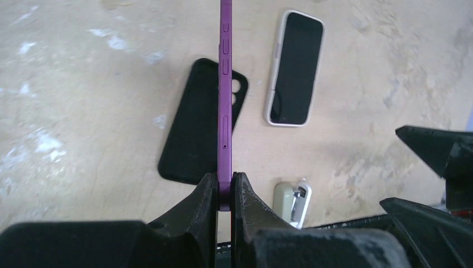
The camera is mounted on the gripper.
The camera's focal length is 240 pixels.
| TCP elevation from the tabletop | 16 cm |
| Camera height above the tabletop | 28 cm |
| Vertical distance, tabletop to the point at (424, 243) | 21 cm |
